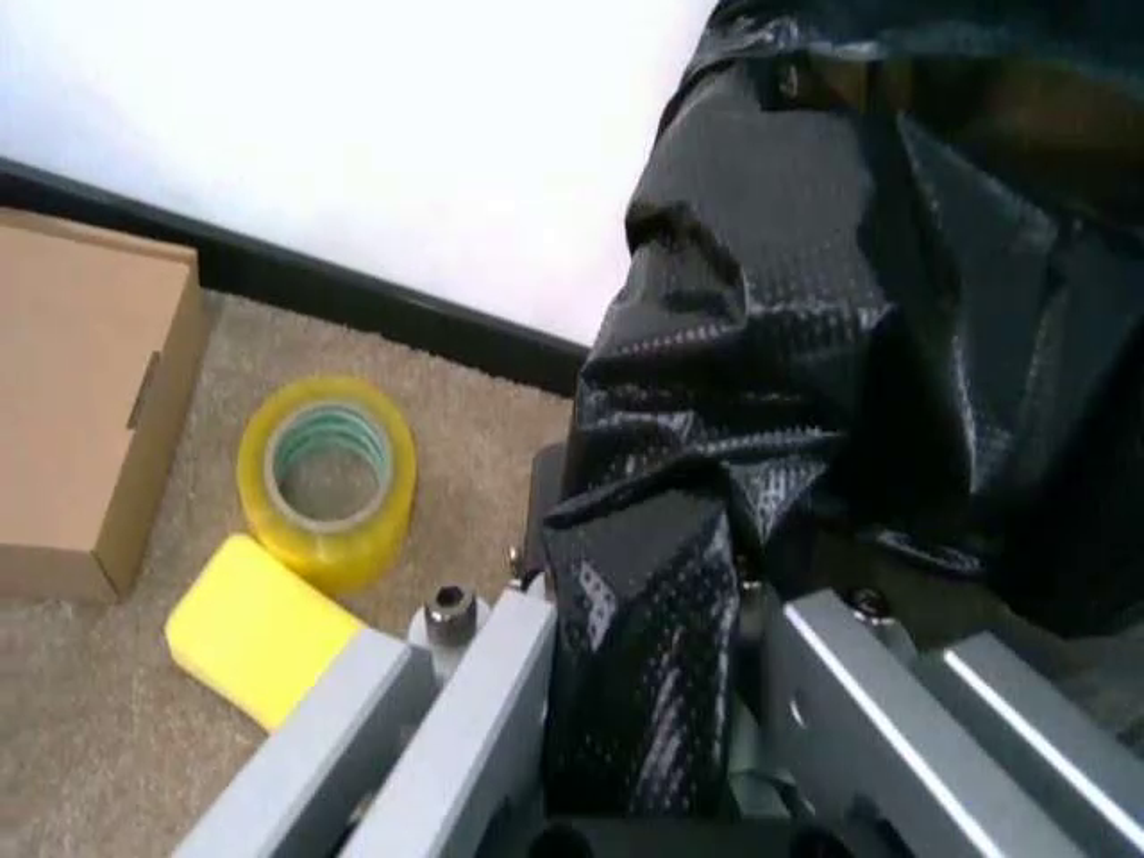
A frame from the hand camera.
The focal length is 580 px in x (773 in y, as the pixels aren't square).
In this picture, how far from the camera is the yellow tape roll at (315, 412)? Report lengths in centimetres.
44.0
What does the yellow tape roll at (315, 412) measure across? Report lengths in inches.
4.6
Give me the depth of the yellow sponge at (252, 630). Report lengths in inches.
14.3
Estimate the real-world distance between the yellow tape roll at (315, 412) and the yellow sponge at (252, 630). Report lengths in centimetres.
13.0
